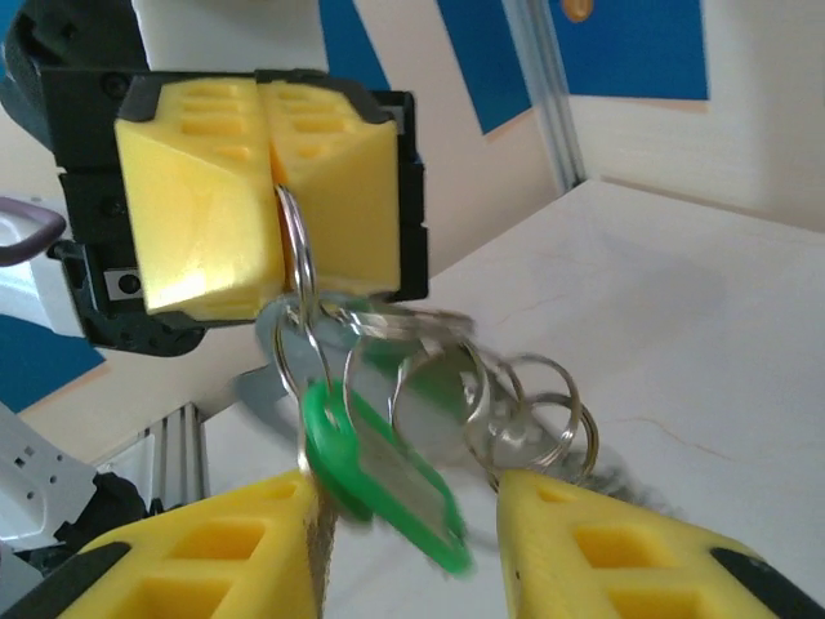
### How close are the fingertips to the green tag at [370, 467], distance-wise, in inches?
approximately 0.7 in

